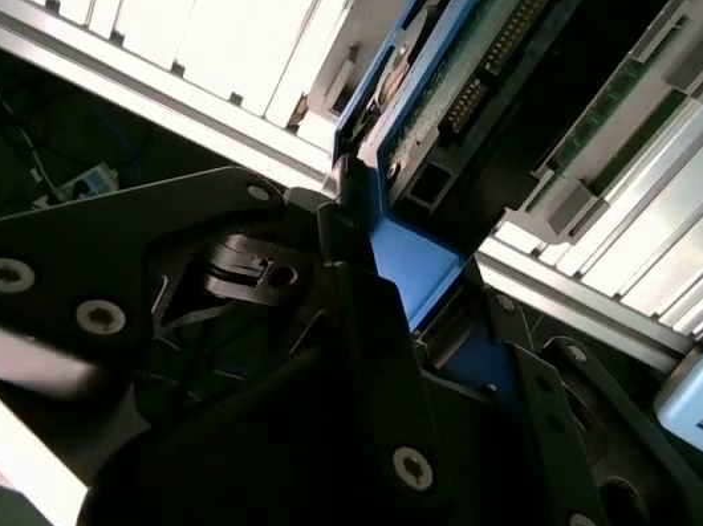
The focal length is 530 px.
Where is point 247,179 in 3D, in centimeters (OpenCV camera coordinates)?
(-2.2, -1.8, 11.2)

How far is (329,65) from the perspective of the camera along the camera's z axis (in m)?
0.314

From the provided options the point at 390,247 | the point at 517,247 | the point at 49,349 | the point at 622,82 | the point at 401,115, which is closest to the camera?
the point at 49,349

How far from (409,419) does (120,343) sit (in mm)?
39

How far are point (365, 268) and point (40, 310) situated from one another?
0.058m

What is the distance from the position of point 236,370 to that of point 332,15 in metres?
1.324

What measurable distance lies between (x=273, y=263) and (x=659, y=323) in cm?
41.4

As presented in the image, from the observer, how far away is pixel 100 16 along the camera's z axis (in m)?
0.312

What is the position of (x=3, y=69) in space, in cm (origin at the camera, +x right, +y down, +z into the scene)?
(-77.5, -43.1, 114.4)

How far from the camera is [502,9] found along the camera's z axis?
0.380 ft

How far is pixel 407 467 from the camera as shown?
6.7cm

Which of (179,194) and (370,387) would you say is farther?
(179,194)

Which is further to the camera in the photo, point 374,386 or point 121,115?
point 121,115

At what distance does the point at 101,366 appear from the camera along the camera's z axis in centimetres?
6.4

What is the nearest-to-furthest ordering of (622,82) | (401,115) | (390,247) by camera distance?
1. (390,247)
2. (401,115)
3. (622,82)

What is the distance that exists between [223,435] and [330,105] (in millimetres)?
257

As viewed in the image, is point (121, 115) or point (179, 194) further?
point (121, 115)

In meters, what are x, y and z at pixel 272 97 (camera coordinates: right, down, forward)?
(-0.051, -0.107, 0.336)

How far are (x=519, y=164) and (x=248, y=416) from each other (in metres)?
0.081

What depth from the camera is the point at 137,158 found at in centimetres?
124.9

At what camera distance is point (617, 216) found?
0.373m

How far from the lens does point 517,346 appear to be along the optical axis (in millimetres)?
105

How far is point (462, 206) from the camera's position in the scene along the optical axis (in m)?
0.123
